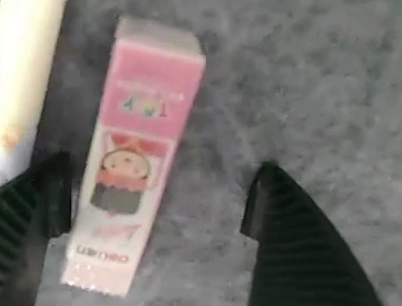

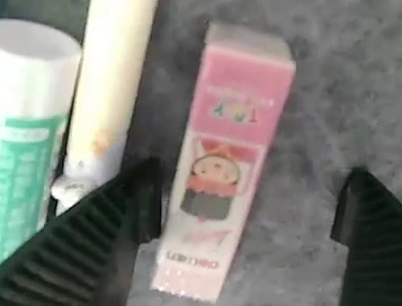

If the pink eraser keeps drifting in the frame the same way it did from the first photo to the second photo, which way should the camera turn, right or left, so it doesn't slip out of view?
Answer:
Right.
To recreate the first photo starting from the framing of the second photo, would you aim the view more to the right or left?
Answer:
Right.
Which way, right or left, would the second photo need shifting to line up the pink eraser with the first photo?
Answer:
Left.
